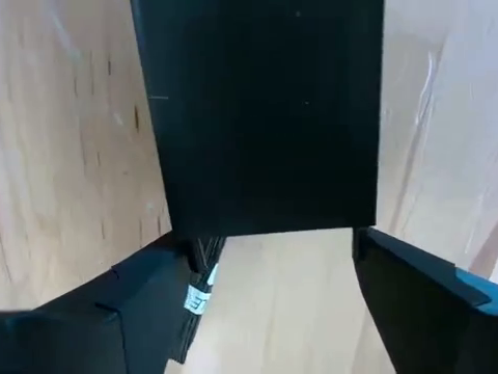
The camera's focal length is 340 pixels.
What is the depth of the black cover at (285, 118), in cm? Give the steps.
True span ≈ 4.8 cm
Edge pixels: (153, 118), (378, 118)
Span in pixels = 378 - 153 = 225 px
Distance from the camera = focal length × true span / span in pixels = 340 × 4.8 / 225 = 7.3 cm
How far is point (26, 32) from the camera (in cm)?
10.6
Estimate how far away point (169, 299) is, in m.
0.08
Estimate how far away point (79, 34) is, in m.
0.10
